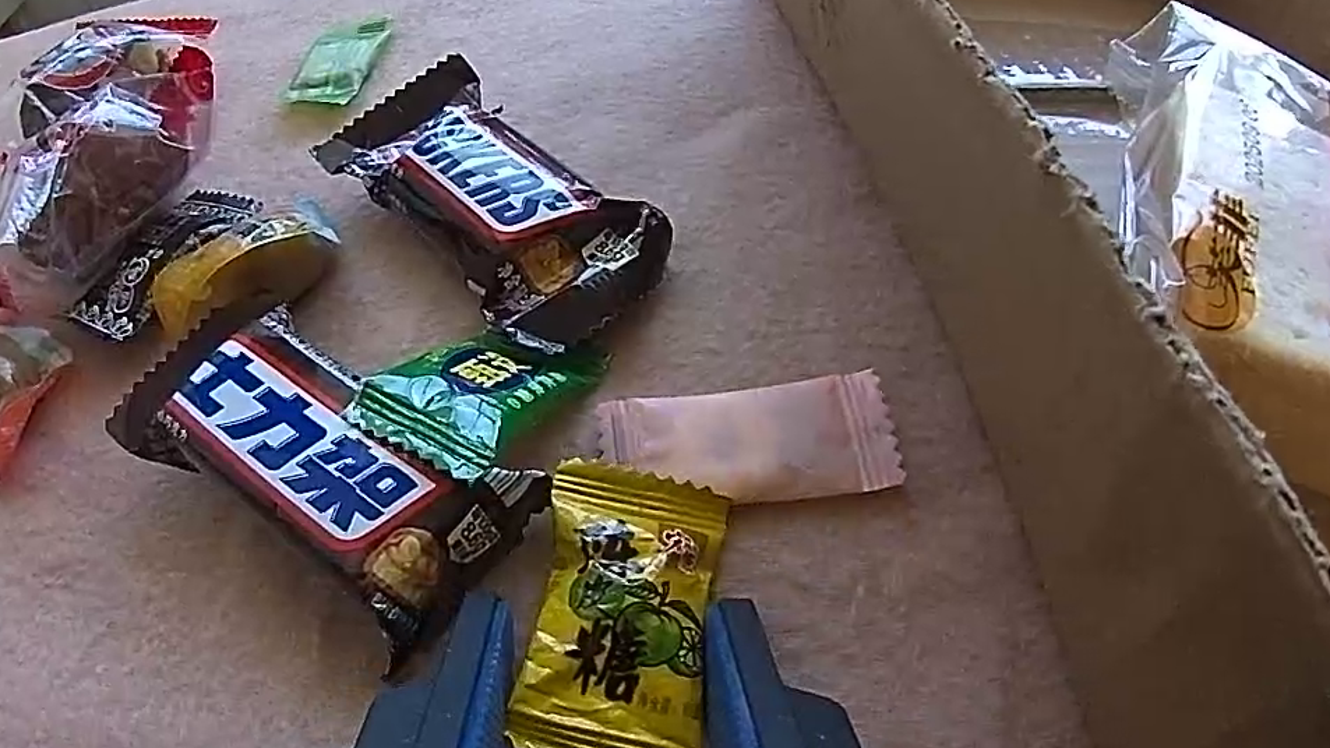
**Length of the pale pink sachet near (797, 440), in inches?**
1.9 in

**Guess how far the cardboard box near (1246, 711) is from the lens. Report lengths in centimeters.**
6.6 cm

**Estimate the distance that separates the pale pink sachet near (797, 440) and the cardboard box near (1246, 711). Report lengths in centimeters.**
8.4 cm

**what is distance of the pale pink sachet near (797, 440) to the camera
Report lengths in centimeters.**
13.8 cm

